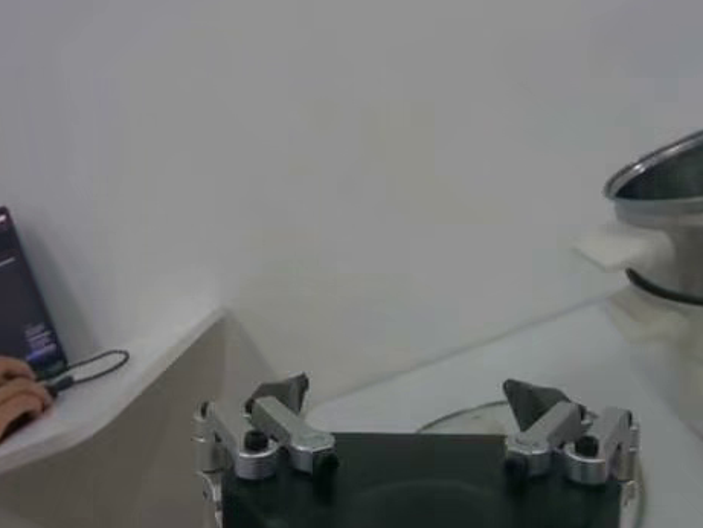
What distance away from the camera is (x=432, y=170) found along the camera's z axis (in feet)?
2.319

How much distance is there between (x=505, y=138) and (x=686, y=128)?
245mm

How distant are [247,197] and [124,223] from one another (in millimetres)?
197

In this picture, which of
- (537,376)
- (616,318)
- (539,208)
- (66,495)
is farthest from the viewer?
(66,495)

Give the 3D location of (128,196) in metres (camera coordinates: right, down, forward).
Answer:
(-0.330, -0.101, 0.772)

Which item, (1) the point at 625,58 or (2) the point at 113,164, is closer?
(1) the point at 625,58

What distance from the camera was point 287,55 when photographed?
69.7cm

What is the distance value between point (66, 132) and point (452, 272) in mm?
600

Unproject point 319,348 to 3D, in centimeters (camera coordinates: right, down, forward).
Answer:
(-4.8, 13.2, 78.9)

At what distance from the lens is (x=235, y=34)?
0.698 metres

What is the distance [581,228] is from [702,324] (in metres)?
0.397

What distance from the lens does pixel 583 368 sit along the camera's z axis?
57.6 centimetres

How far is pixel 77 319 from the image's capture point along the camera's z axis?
0.829 metres

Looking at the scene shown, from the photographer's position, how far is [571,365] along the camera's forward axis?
0.595 meters

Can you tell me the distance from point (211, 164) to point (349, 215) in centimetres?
21.4

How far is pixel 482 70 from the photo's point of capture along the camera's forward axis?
2.193 ft

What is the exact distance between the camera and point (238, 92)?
717 millimetres

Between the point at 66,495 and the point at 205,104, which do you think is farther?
the point at 66,495

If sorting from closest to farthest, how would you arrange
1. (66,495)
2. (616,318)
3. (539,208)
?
(616,318) < (539,208) < (66,495)

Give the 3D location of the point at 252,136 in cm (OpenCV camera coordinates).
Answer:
(-14.0, -18.1, 72.8)

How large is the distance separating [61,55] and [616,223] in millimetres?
757

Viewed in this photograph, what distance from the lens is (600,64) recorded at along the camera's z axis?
64.7 centimetres

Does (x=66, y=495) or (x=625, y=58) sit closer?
(x=625, y=58)
